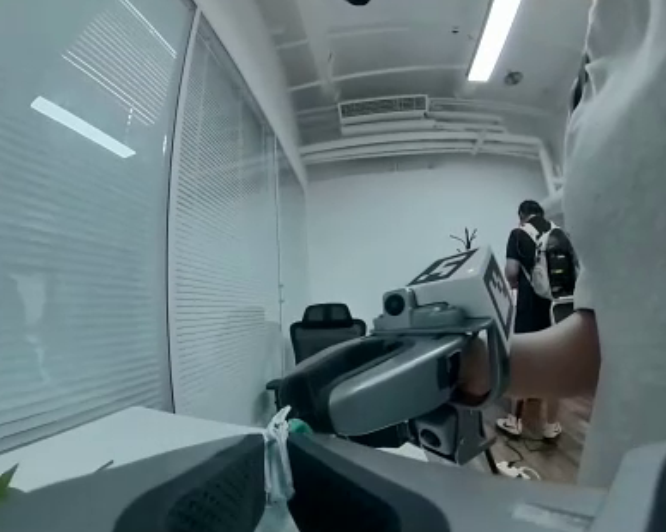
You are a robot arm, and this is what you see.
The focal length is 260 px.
Seen from the camera, pixel (96,172) lies at a depth of 0.42 m.
Out of pixel (414,242) and pixel (107,447), the one further from the camera is pixel (414,242).
Checking pixel (435,362) against pixel (375,308), the one with less depth is pixel (435,362).
From where the picture was taken, pixel (491,150) is about 2.86 m away.
A straight line from pixel (375,308) to pixel (435,362) would be 2.77 m long.
By my estimate, pixel (294,232) is 2.25 m from the camera.
